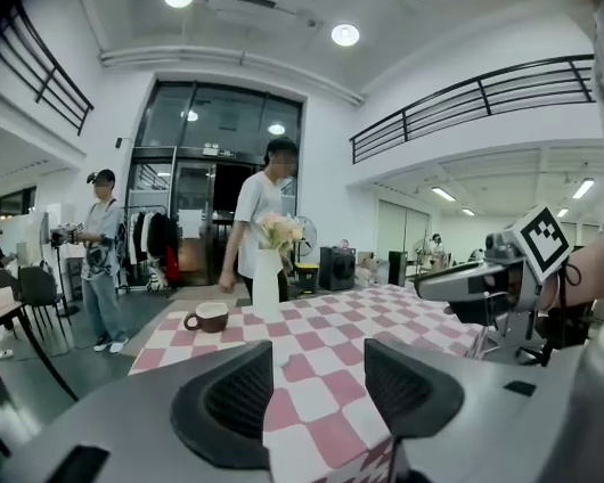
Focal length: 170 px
- how far apart the spot at x=300, y=292 and the brown cup at x=207, y=317
(in m) Just the number. Write missing for anything that's not in the picture.
= 2.5
- Check whether the distance from the camera to the spot at x=370, y=178 is below 5.2 meters. True or false?
= true
- The spot at x=367, y=243 or the spot at x=209, y=285, farther from camera?
= spot at x=367, y=243
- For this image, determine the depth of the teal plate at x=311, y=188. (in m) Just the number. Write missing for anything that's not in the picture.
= missing
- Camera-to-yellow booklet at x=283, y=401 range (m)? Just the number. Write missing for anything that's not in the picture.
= missing
- Give the pixel coordinates of a person. Write missing for anything that's not in the picture.
= x=251, y=203
